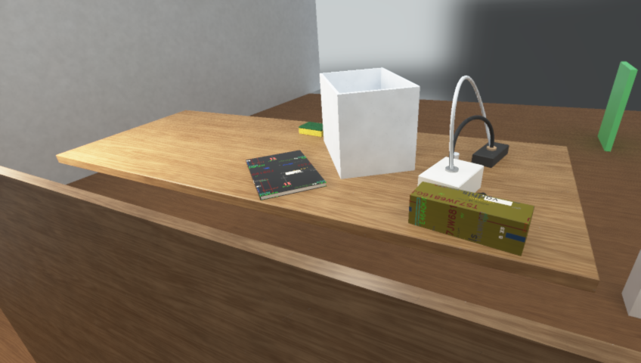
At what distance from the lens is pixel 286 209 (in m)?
0.80

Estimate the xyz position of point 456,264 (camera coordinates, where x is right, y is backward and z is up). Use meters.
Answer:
(0.764, -1.950, -0.464)

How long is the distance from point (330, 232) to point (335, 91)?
61.77 inches

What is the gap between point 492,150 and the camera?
93.5cm

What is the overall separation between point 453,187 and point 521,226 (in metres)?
0.17

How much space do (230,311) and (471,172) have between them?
1.900ft

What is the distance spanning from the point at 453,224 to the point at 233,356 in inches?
17.17

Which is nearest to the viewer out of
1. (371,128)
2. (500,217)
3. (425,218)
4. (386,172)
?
(500,217)

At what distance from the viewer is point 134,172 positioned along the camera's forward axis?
1038mm

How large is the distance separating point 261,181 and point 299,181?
100mm

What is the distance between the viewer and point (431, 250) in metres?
0.66

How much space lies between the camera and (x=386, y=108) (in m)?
0.84

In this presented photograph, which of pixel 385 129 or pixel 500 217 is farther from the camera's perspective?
pixel 385 129

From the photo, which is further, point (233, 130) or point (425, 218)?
point (233, 130)

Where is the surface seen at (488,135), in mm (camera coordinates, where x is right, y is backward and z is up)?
(455, -943, 124)

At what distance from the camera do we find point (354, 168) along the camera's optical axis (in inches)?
35.38

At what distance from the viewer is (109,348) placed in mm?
771

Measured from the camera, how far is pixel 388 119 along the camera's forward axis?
0.85 m

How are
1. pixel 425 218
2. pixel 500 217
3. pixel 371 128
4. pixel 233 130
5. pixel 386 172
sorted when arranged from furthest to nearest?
1. pixel 233 130
2. pixel 386 172
3. pixel 371 128
4. pixel 425 218
5. pixel 500 217

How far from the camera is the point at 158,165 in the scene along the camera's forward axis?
1068 mm

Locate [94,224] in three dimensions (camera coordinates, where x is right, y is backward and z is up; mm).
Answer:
(-348, -534, -67)

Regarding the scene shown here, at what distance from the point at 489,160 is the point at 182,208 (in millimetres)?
2380

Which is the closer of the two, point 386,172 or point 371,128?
point 371,128
